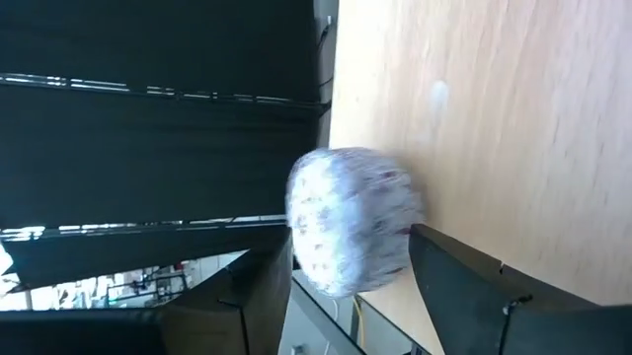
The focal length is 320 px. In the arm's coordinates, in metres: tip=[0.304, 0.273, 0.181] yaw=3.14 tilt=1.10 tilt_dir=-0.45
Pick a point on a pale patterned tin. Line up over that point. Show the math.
Pale patterned tin: pixel (351, 232)
Going straight down, the gripper lands at: (361, 235)
Gap right in the picture ≈ -0.002 m
Gap up in the picture ≈ 0.002 m
Picture right, in the arm's axes = (cos(yaw), sin(yaw)) = (cos(3.14), sin(3.14)) = (-1.000, 0.002)
Picture up, in the arm's axes = (-sin(yaw), cos(yaw)) = (-0.002, -1.000)
Move = gap right * picture right + gap up * picture up = -0.002 * (-1.000, 0.002) + 0.002 * (-0.002, -1.000) = (0.002, -0.002) m
Goal = tip + move = (0.304, 0.273) + (0.002, -0.002) = (0.306, 0.271) m
Distance to move = sqrt(0.002^2 + (-0.002)^2) = 0.003 m
Lined up already (within 0.02 m)? 0.003 < 0.02, so yes
